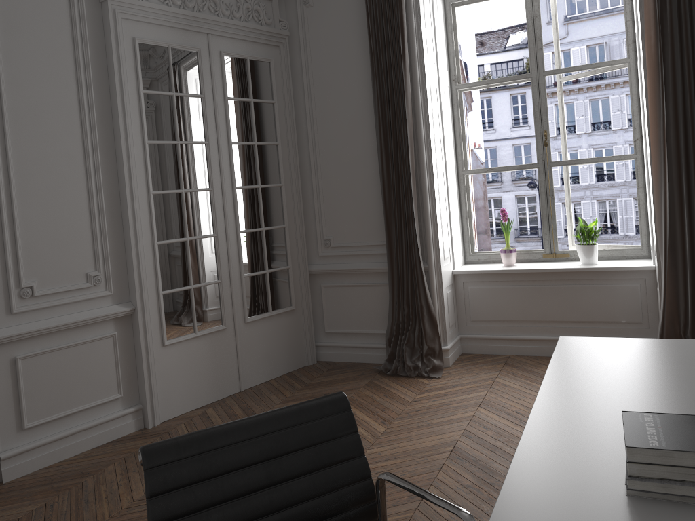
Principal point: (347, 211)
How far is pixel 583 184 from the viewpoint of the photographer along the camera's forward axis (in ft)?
24.5

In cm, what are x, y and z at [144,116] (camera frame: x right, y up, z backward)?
(-133, 62, -392)

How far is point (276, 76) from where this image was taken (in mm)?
4850

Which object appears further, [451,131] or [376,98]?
[451,131]

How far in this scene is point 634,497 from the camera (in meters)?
1.17

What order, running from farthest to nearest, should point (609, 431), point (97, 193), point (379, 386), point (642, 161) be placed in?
point (642, 161) → point (379, 386) → point (97, 193) → point (609, 431)

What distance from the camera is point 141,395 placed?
386 centimetres

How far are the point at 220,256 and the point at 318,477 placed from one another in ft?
10.3

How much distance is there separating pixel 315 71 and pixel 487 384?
2.78 m

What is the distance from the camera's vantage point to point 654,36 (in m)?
3.82

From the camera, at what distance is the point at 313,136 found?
5003 millimetres

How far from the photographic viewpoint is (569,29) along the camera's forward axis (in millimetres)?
7419

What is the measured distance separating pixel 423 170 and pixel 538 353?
1688 millimetres

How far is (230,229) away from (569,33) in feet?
17.2

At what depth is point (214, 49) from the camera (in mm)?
4391

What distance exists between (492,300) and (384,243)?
98cm

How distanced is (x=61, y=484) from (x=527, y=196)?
6169 mm

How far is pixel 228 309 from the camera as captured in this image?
438 centimetres

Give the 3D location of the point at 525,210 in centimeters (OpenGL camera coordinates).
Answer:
(230, 2, -774)

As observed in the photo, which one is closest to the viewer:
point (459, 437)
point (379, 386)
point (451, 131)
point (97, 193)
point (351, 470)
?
point (351, 470)

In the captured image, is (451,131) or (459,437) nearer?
(459,437)

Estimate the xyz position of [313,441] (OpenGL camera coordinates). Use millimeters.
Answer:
(-76, -509, -1330)

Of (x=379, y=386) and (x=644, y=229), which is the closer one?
(x=379, y=386)
